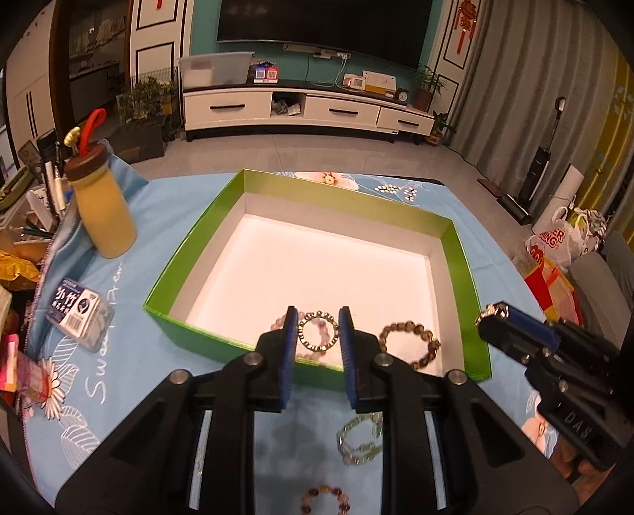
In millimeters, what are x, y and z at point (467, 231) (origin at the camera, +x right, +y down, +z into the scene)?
(284, -38, 395)

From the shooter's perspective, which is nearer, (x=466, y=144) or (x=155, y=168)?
(x=155, y=168)

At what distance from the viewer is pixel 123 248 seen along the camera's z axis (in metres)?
0.24

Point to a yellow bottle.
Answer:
(105,210)

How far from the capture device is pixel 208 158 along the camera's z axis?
4.200ft

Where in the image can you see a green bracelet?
(361, 438)

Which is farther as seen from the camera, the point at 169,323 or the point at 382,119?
the point at 382,119

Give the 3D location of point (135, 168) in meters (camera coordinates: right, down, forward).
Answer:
(-1.121, -0.508, 1.134)

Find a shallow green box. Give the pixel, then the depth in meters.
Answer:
(456, 254), 0.249 meters

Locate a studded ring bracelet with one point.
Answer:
(317, 334)

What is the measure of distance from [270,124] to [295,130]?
0.655 ft

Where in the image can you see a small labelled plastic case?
(79, 313)

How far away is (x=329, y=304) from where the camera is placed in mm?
250

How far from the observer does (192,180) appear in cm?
35.8

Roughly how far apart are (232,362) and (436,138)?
103.97 inches

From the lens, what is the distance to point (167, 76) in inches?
46.10

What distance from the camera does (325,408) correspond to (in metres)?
0.18

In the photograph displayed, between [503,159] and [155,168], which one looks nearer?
[155,168]

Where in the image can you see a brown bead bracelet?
(410, 345)

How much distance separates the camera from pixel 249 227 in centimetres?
30.7

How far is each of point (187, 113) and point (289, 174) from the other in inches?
55.16

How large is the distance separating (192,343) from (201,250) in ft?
0.31

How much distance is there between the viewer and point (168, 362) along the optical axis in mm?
177
